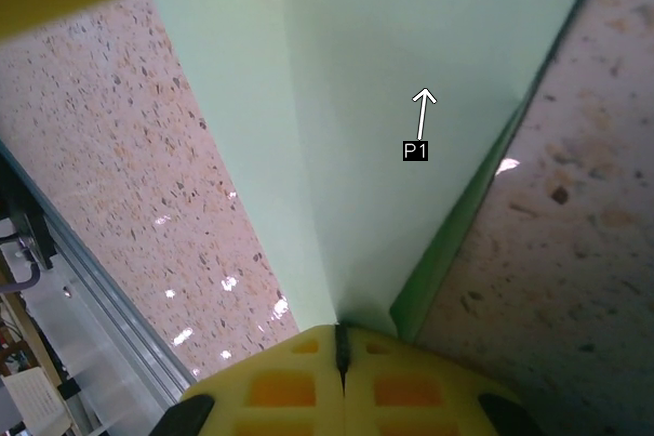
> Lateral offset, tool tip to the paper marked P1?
right 1.0 cm
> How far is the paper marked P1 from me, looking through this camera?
approx. 5.5 cm
